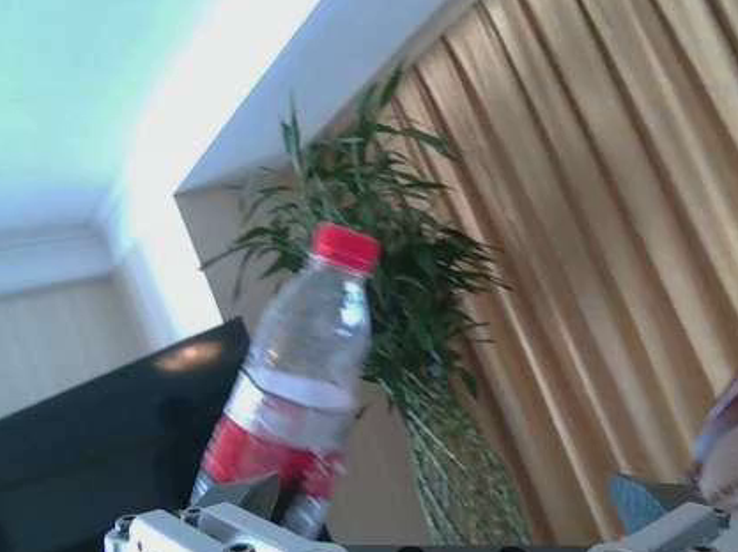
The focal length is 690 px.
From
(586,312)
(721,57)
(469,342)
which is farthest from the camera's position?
(469,342)

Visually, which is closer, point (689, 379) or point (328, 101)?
point (689, 379)

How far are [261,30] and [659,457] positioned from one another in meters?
1.966

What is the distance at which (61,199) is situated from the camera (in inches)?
126.84

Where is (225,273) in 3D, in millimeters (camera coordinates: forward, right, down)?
(2896, -584, -6)

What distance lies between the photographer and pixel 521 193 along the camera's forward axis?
8.479 feet

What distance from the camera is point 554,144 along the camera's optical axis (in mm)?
2452

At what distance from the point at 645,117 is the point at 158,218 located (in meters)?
1.994

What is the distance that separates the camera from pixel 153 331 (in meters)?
3.325

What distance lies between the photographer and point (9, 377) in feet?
10.549

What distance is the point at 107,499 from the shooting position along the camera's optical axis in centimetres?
249.2

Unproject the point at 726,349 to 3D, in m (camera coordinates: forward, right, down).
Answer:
(2.125, 1.142, 0.234)

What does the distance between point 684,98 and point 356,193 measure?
1.071 metres

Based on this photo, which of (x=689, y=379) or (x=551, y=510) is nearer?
(x=689, y=379)

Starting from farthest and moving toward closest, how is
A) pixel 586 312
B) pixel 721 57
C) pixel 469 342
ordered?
pixel 469 342, pixel 586 312, pixel 721 57

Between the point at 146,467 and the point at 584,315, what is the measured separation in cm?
168.5

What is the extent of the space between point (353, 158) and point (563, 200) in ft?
2.511

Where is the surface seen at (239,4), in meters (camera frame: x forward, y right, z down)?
(2.332, -0.413, -0.876)

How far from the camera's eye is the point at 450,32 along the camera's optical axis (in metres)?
2.713

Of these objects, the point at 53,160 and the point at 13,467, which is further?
the point at 53,160

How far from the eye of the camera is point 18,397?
319.8cm

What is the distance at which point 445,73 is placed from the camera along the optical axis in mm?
2759

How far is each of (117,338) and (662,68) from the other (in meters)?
2.733
